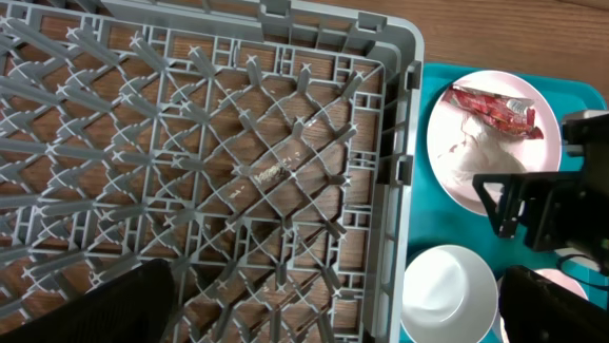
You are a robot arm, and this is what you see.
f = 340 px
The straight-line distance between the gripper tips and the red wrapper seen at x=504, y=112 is 407 mm.
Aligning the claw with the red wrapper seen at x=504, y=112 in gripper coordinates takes 210 mm right and 67 mm down.
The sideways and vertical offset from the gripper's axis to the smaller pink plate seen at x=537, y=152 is 265 mm right and 122 mm down.
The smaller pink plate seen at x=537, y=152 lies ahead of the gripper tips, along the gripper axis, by 339 mm.
